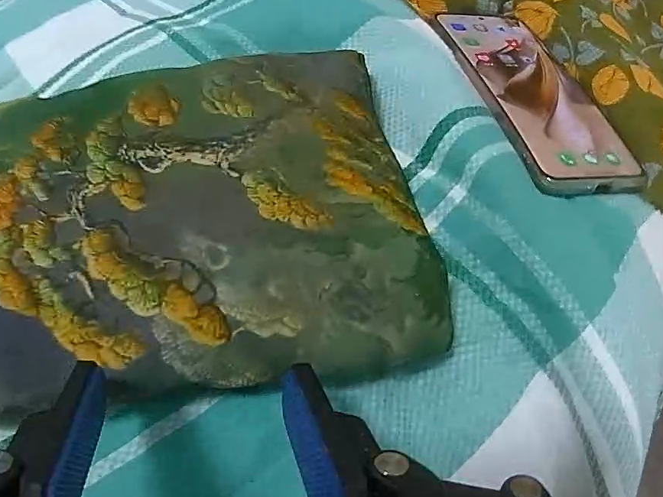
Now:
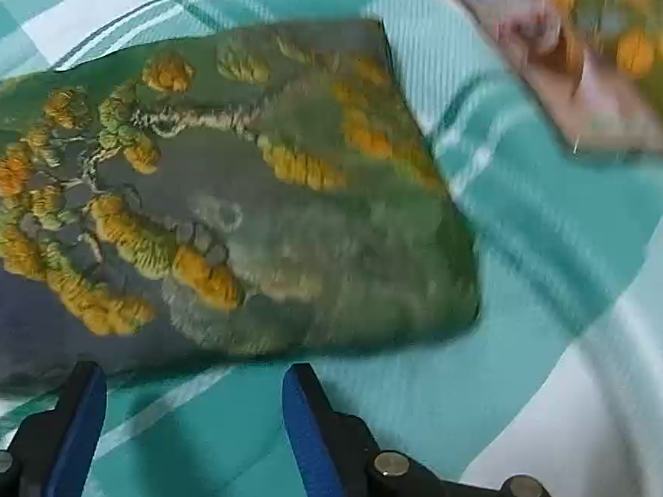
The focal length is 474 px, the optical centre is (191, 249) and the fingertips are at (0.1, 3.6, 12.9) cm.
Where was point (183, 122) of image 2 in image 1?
[169, 158]
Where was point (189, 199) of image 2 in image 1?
[177, 237]
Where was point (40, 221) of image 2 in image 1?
[32, 257]
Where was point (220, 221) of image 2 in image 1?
[207, 260]
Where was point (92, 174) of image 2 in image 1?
[80, 210]
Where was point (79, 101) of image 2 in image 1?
[65, 132]
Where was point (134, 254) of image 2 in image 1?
[124, 293]
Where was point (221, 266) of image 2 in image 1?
[209, 305]
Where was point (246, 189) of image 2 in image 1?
[231, 228]
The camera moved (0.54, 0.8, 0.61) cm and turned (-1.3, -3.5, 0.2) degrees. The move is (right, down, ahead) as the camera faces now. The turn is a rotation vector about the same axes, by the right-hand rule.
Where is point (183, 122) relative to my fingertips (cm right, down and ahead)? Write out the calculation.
Match in image 1: (169, 158)
Lens distortion: small
With the camera's turn undone = (169, 158) rotated by (1.3, 3.5, -0.2) degrees = (198, 147)
Shift in y = 147 − 122 = 25 px
Pixels from centre = 147 − 249 = -102 px
Depth = (focal length × move down − pixels from centre × move ahead) / shift = (474 × 0.8 − (-102) × 0.61) / 25 = (379.2 − (-62.22)) / 25 = 441.42 / 25 = 17.7 cm
Right of the camera = (x − centre x) × depth / focal length = (183 − 191) × 17.7 / 474 = -0.3 cm
Down from the camera = (y − centre y) × depth / focal length = (122 − 249) × 17.7 / 474 = -4.7 cm
From the fingertips = (right, down, depth) − fingertips = (-0.3, -4.7, 17.7) − (0.1, 3.6, 12.9) = (-0.4, -8.3, 4.8) cm
If I closed now, would that point be between the fingertips? no
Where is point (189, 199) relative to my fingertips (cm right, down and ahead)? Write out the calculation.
Match in image 1: (177, 237)
Lens distortion: small
With the camera's turn undone = (177, 237) rotated by (1.3, 3.5, -0.2) degrees = (206, 226)
Shift in y = 226 − 199 = 27 px
Pixels from centre = 226 − 249 = -23 px
Depth = (focal length × move down − pixels from centre × move ahead) / shift = (474 × 0.8 − (-23) × 0.61) / 27 = (379.2 − (-14.03)) / 27 = 393.23 / 27 = 14.6 cm
Right of the camera = (x − centre x) × depth / focal length = (189 − 191) × 14.6 / 474 = -0.1 cm
Down from the camera = (y − centre y) × depth / focal length = (199 − 249) × 14.6 / 474 = -1.5 cm
From the fingertips = (right, down, depth) − fingertips = (-0.1, -1.5, 14.6) − (0.1, 3.6, 12.9) = (-0.2, -5.1, 1.7) cm
If I closed now, would that point be between the fingertips? no
